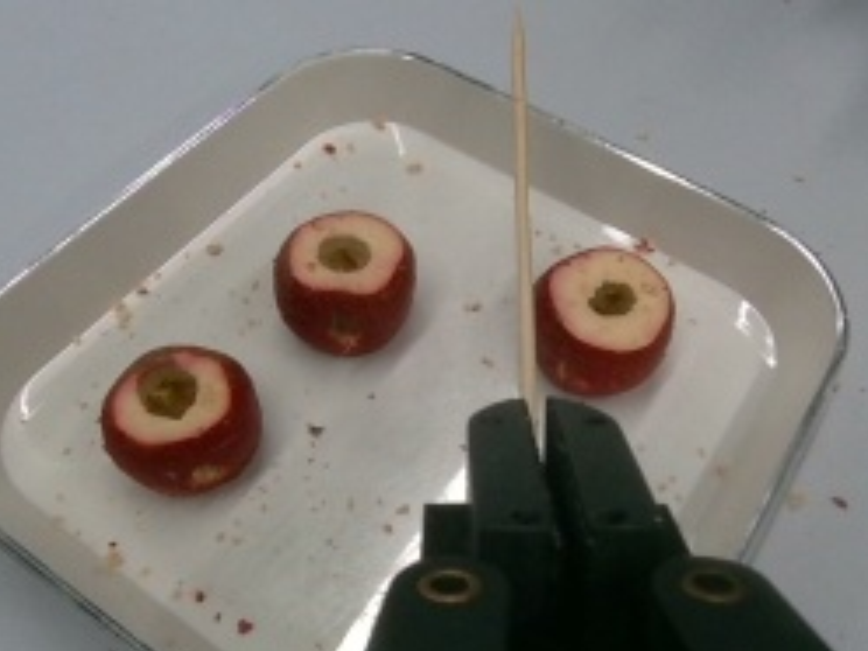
What's the actual width across the cored red fruit at (341, 285)?

About 2.9 cm, judging by the image.

Seen from the camera, which is farther off, the cored red fruit at (341, 285) or the white square tray at (771, 285)?

Farther: the white square tray

